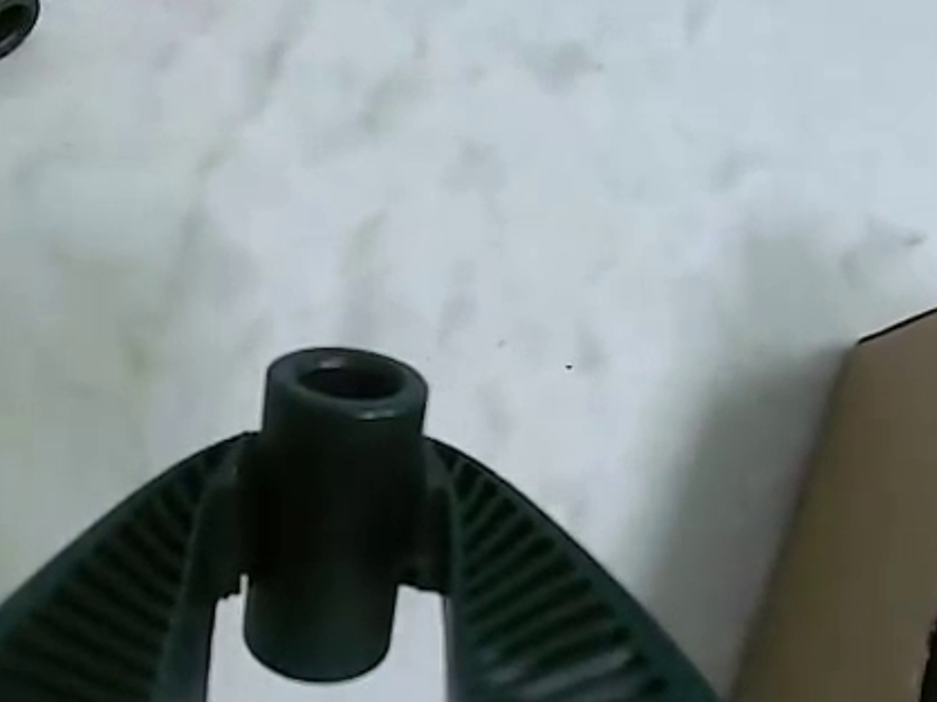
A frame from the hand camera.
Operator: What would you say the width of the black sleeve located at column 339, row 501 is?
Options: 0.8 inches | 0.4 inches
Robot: 0.8 inches
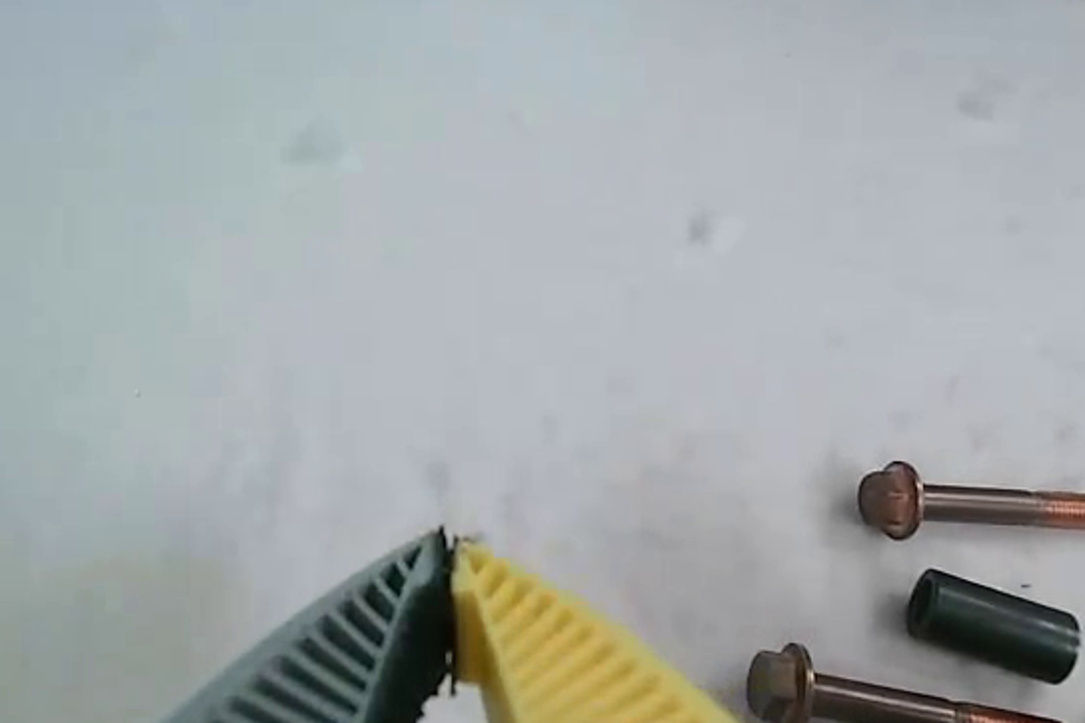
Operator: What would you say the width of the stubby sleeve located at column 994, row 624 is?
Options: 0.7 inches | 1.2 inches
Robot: 0.7 inches
